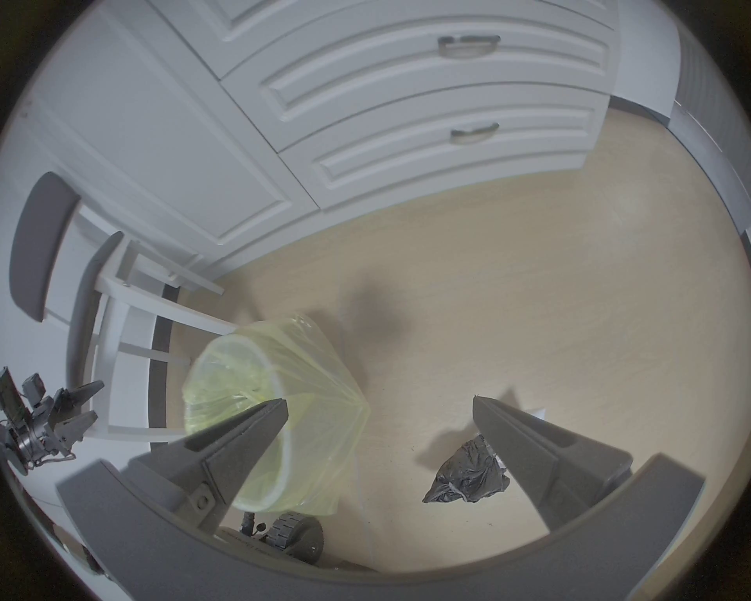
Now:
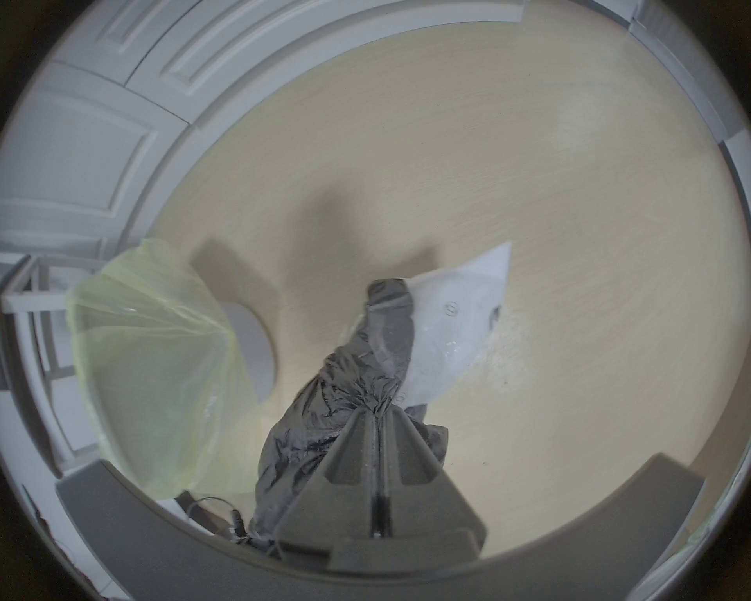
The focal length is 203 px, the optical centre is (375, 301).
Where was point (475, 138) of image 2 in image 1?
[531, 298]
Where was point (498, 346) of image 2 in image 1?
hidden
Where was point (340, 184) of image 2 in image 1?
[438, 312]
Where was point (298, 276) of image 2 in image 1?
[395, 367]
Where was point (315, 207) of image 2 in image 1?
[417, 323]
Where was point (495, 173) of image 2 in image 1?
[539, 327]
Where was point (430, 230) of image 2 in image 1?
[491, 359]
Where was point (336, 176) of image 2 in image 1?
[436, 305]
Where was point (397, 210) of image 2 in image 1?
[473, 342]
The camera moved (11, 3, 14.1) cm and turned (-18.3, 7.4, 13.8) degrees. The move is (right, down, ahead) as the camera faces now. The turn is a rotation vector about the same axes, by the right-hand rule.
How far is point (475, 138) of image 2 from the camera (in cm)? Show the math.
Same point in image 1: (531, 298)
Lens distortion: too large to triangulate
Estimated depth ≈ 20.7 cm
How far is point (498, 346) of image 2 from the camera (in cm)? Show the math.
Same point in image 1: hidden, so can't triangulate
Estimated depth ≈ 21.3 cm
